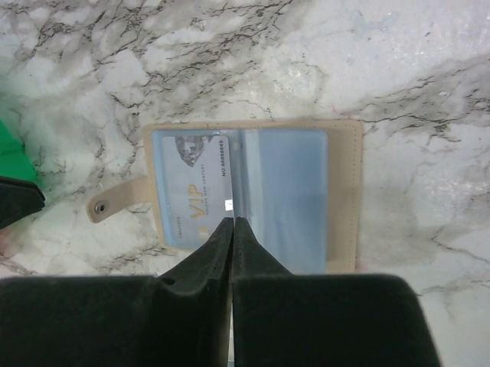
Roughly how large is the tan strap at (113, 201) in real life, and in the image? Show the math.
Physical size ~ 5.2 cm
Edges: (87, 212), (148, 187)
Size in the image = sqrt((148 - 87)**2 + (212 - 187)**2) = 66 px
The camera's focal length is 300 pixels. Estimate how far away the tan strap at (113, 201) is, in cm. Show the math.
Distance = focal length * physical size / size in the image = 300 * 5.2 / 66 = 23.6 cm
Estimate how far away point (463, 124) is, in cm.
15.8
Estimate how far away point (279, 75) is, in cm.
18.6
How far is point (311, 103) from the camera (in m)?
0.184
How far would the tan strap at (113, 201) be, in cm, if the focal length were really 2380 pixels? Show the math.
Distance = focal length * physical size / size in the image = 2380 * 5.2 / 66 = 187.5 cm
